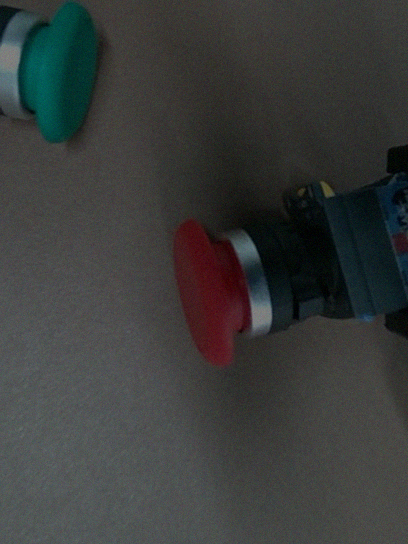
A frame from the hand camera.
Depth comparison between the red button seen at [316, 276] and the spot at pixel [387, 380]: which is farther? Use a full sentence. In terms of distance to the camera, between the red button seen at [316, 276] and the spot at pixel [387, 380] the larger belongs to the spot at pixel [387, 380].
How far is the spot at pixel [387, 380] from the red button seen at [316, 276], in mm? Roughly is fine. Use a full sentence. distance from the spot at pixel [387, 380] to the red button seen at [316, 276] is roughly 49 mm
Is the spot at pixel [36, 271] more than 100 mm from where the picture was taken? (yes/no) yes
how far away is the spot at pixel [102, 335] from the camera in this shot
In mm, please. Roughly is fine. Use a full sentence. The distance from the camera to the spot at pixel [102, 335] is 157 mm.
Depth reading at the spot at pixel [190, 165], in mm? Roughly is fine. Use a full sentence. The image puts the spot at pixel [190, 165] at a depth of 165 mm.
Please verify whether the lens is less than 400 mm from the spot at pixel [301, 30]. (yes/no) yes
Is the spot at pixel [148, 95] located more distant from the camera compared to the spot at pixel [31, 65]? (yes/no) yes
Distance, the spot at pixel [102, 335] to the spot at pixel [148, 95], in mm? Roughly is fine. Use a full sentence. The direct distance between the spot at pixel [102, 335] and the spot at pixel [148, 95] works out to 73 mm.
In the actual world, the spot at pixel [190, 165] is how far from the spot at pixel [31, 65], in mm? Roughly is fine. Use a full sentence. The distance of the spot at pixel [190, 165] from the spot at pixel [31, 65] is about 54 mm.
